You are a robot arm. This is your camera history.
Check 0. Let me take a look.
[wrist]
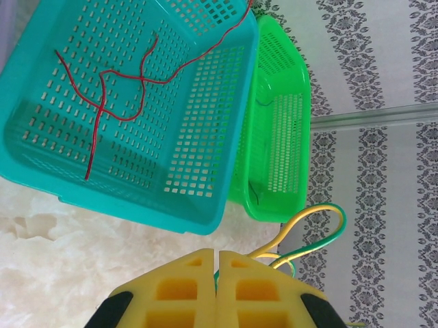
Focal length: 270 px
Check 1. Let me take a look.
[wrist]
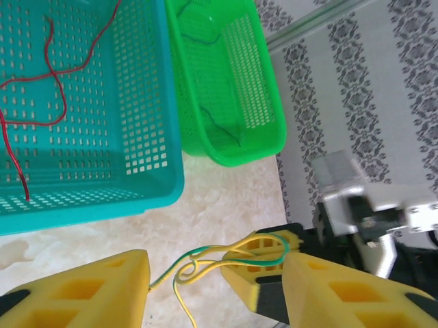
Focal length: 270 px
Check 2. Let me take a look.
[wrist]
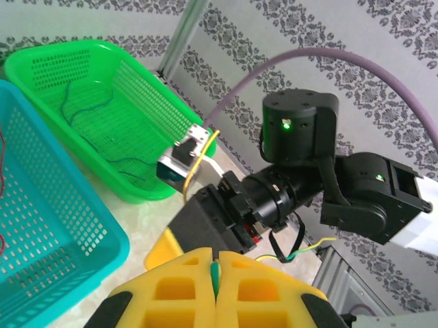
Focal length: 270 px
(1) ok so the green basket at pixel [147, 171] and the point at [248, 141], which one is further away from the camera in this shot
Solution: The point at [248, 141].
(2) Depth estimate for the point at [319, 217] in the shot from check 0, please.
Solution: 76.3 cm.
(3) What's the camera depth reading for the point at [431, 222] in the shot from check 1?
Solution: 13.7 cm.
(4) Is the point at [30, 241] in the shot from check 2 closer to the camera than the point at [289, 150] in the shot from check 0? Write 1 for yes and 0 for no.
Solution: 1
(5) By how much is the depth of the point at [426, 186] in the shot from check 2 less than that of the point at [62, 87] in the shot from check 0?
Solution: 4.4 cm.
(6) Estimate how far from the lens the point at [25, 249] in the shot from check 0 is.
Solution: 26.7 cm.
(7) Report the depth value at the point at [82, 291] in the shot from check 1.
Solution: 7.3 cm.
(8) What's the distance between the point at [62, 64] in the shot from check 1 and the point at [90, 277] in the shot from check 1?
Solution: 37.4 cm.
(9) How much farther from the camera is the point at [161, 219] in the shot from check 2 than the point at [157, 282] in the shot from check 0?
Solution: 46.6 cm.
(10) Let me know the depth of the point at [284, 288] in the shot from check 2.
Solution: 6.6 cm.
